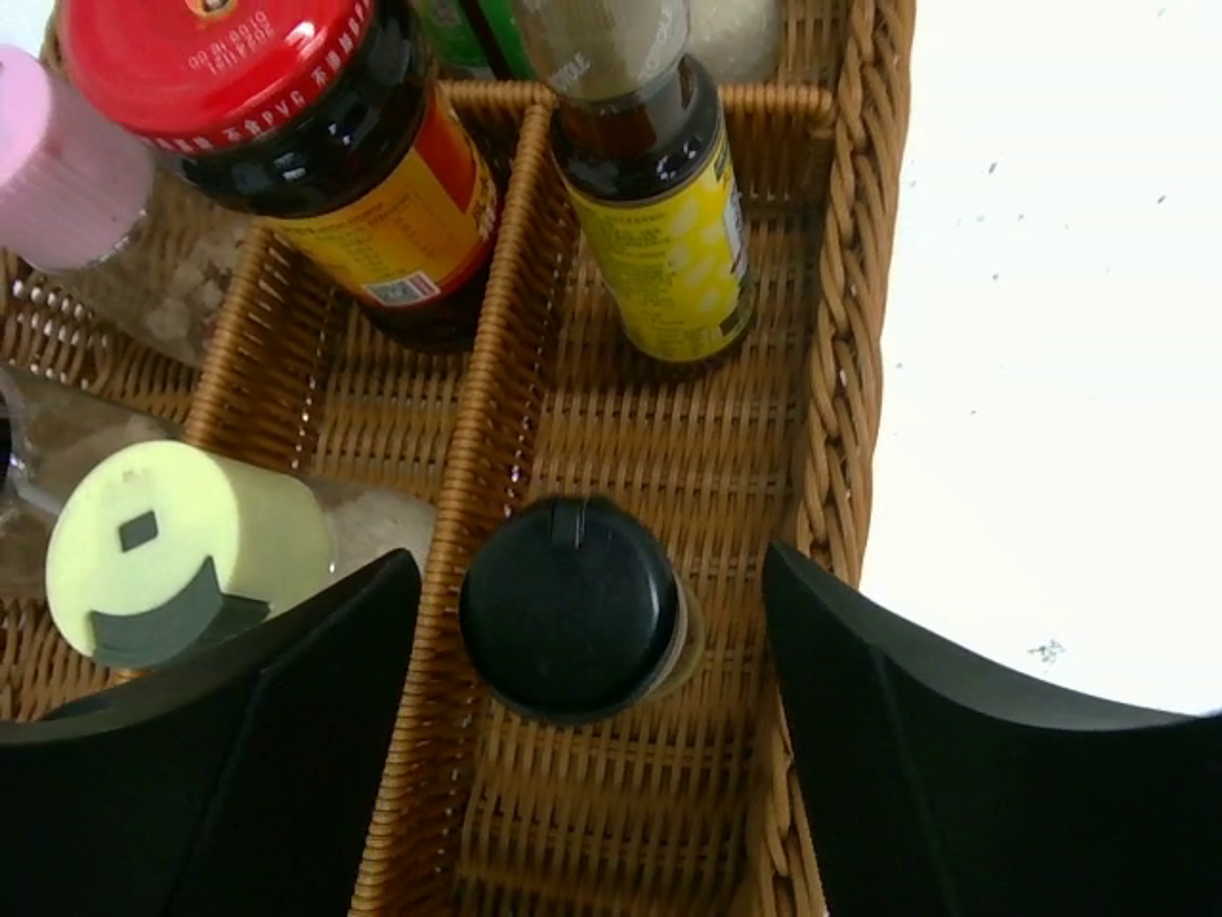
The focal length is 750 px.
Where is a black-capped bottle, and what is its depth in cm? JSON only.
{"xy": [569, 606], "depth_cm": 12.6}
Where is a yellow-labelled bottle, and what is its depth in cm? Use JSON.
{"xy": [659, 220], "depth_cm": 16.2}
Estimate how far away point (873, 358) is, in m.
0.188
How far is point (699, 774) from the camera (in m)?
0.225
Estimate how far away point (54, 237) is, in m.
0.200
